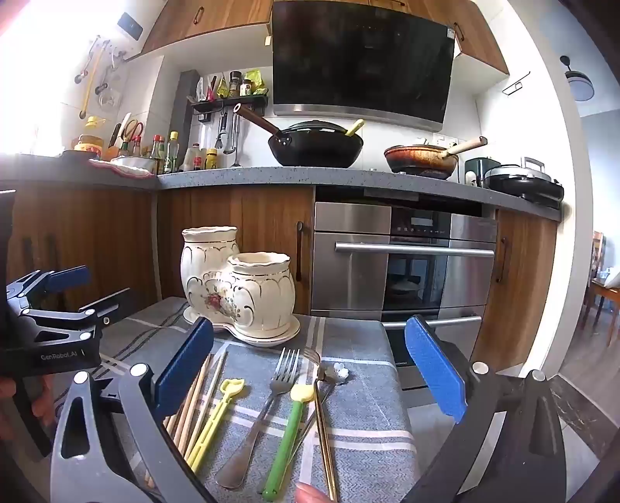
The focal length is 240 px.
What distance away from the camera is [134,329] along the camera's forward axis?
11.35 inches

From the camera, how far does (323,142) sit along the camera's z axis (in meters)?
0.722

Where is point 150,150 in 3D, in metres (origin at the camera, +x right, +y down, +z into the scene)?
(-0.702, -0.463, 0.824)

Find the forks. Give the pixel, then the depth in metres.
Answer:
(267, 399), 0.200 metres

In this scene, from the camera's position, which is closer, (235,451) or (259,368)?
(235,451)

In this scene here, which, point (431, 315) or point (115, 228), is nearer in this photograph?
point (115, 228)

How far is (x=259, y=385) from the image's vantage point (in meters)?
0.221

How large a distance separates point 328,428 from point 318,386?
0.199ft

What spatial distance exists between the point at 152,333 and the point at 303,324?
0.239 m

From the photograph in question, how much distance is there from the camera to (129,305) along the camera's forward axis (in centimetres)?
13.9

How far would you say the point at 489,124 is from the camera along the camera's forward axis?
3.079 ft

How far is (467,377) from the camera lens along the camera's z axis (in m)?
0.060

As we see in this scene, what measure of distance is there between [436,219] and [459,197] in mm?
97

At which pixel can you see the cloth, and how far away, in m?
(360, 391), 0.213 m

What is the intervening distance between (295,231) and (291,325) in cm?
32.2

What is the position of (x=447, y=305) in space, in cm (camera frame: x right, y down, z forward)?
(42.7, 15.7, 62.5)

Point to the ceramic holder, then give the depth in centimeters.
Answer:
[240, 286], 27.0 centimeters

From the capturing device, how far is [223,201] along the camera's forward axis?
59.5cm

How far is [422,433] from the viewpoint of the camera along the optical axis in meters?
0.565

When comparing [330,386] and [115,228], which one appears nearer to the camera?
[330,386]
